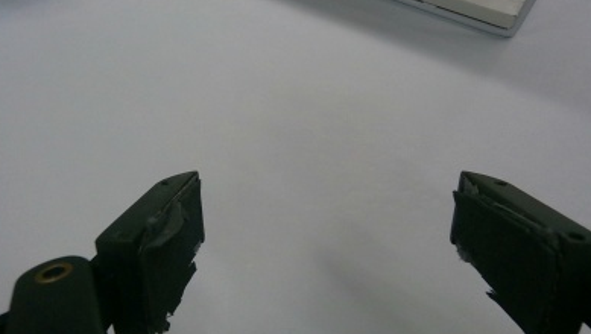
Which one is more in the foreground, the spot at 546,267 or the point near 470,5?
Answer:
The spot at 546,267.
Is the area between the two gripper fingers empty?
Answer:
Yes, it is empty.
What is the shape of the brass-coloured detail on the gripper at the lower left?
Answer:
The brass-coloured detail is ring-shaped.
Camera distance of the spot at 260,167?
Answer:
18.3 centimeters.
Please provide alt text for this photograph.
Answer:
A robotic gripper's two dark fingers are positioned over a plain, pale surface, with part of a light-coloured object visible at the top right.
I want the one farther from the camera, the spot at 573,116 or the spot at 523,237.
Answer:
The spot at 573,116.
